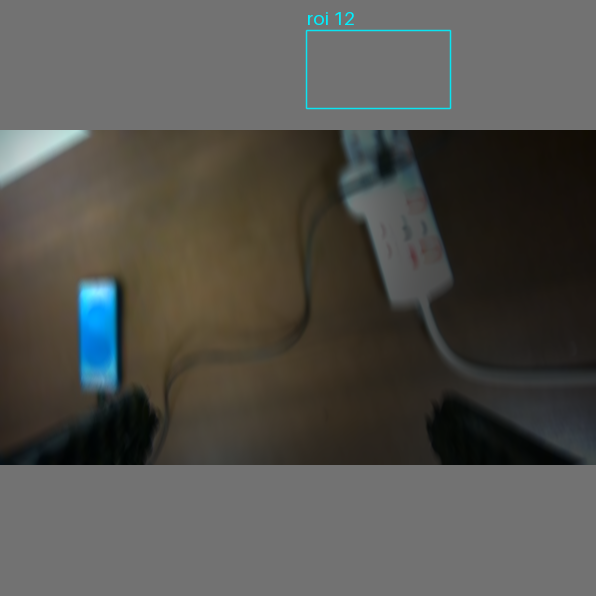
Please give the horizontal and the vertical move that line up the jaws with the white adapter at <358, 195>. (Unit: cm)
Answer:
Relative to where the gripper currently aims, the white adapter at <358, 195> lies 6.3cm to the right and 3.7cm up.
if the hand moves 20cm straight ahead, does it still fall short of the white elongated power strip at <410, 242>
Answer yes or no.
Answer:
Yes.
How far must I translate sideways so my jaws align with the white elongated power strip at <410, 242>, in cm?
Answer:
The left/right displacement of the white elongated power strip at <410, 242> relative to the tool tip is 11.9cm to the right.
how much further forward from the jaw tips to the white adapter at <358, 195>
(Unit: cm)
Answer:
Measured along the approach axis, the fingertips are short of the white adapter at <358, 195> by 25.0cm.
